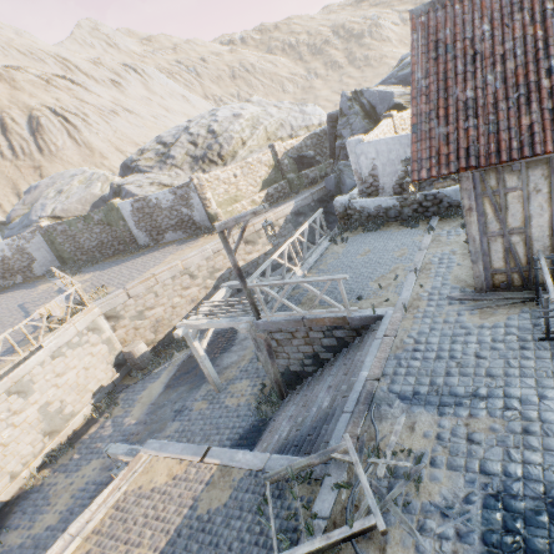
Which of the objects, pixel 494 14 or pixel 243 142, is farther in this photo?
pixel 243 142

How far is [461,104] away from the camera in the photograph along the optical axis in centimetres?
807

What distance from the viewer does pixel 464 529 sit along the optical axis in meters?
4.43

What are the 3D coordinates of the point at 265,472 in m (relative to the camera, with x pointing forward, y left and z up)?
(6.53, 0.16, -3.29)

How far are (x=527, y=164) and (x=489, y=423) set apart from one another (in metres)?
4.88

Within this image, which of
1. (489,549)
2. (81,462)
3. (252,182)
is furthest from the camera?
(252,182)

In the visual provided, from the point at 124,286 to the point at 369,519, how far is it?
58.5 feet

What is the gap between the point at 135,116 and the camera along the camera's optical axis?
67740mm

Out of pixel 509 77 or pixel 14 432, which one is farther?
pixel 14 432

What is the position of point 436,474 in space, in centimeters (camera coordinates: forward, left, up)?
(523, -228, -282)

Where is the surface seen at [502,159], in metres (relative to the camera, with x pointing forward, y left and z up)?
(7.23, -4.26, 2.20)

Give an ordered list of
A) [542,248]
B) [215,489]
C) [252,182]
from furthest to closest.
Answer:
1. [252,182]
2. [542,248]
3. [215,489]

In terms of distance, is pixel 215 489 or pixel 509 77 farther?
pixel 509 77

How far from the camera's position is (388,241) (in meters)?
13.8

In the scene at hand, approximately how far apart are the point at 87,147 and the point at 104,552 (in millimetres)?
57206

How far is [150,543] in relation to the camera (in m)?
6.14

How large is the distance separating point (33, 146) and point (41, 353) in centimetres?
4715

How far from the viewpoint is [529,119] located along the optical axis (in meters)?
7.21

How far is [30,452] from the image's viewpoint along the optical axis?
1491cm

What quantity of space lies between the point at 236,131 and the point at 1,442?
25.6 m

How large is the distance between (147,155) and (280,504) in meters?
33.1

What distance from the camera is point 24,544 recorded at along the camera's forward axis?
38.6 feet

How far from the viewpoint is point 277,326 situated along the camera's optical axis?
1141cm
